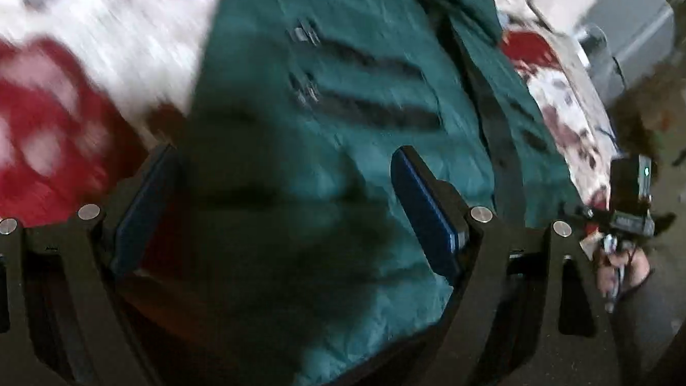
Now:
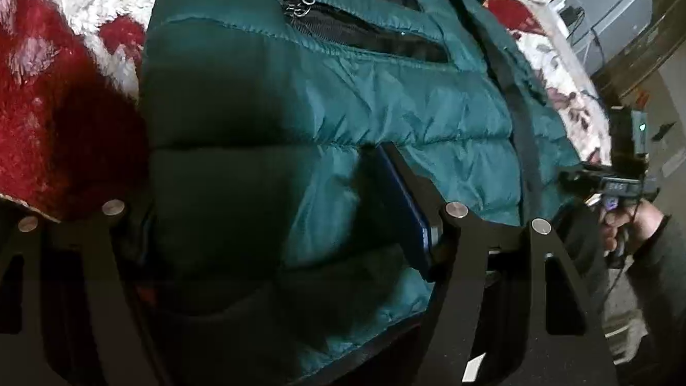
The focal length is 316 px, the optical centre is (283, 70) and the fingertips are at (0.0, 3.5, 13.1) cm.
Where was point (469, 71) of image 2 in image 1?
[458, 136]
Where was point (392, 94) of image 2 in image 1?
[380, 164]
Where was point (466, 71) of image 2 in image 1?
[454, 137]
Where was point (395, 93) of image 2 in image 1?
[382, 162]
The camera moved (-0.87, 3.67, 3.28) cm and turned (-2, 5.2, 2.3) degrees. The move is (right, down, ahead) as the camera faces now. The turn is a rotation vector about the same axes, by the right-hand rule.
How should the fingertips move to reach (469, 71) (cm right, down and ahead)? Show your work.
Same point in image 1: (458, 136)
Lens distortion: too large to triangulate
Estimated depth ~ 17.4 cm
Right of the camera ~ 11.7 cm
Down from the camera ~ 0.1 cm
Offset = (right, down, depth) - fingertips = (11.7, 0.1, 17.4) - (0.0, 3.5, 13.1) = (11.7, -3.4, 4.3) cm
Would the fingertips close on that exact spot? no
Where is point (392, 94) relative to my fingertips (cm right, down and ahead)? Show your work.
Same point in image 1: (380, 164)
Lens distortion: too large to triangulate
Estimated depth ~ 12.3 cm
Right of the camera ~ 4.4 cm
Down from the camera ~ 1.0 cm
Offset = (right, down, depth) - fingertips = (4.4, 1.0, 12.3) - (0.0, 3.5, 13.1) = (4.4, -2.5, -0.8) cm
Would the fingertips close on that exact spot? no
